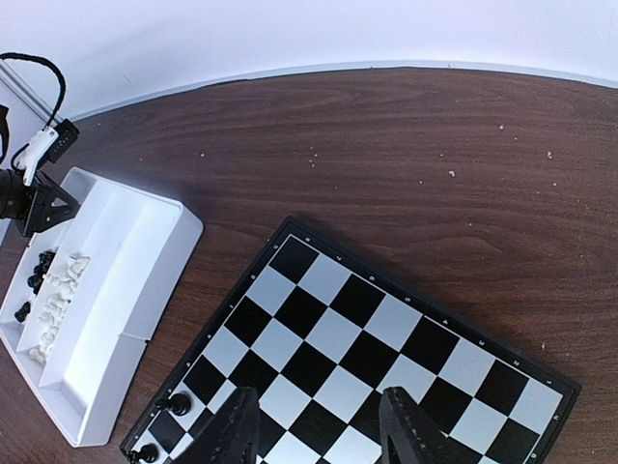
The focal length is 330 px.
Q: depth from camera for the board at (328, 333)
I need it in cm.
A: 23.5
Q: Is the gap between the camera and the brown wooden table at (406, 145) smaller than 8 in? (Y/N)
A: N
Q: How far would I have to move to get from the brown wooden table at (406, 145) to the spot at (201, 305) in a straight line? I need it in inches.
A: 9.9
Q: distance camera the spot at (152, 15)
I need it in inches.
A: 14.4
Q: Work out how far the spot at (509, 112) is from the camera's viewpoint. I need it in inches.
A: 11.8
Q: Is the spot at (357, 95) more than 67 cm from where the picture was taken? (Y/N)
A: N
